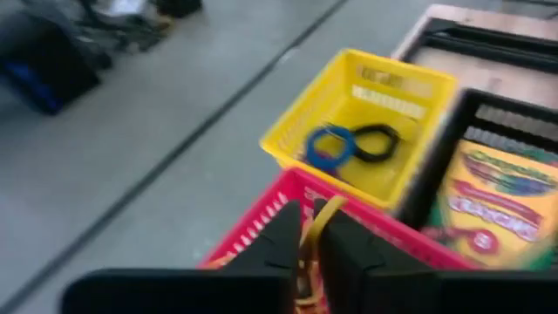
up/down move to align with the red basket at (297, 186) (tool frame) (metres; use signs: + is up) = -0.03
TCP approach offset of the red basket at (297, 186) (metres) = 0.09
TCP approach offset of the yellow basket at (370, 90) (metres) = 0.21
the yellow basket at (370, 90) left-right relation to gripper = right
